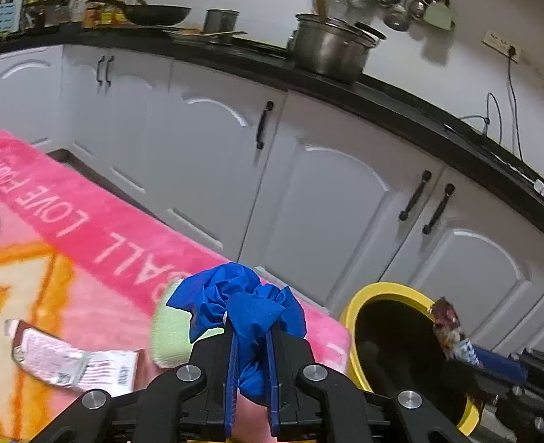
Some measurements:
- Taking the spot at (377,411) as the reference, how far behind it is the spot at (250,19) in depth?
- 43.3 in
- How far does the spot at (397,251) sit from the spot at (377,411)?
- 26.3 in
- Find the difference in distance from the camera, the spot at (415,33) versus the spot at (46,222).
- 23.2 in
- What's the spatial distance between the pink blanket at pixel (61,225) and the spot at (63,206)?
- 1.7 in
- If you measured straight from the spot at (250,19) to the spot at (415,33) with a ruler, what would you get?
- 28.4 in
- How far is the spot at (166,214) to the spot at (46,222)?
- 30.8 in
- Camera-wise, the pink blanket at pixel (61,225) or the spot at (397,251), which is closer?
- the pink blanket at pixel (61,225)
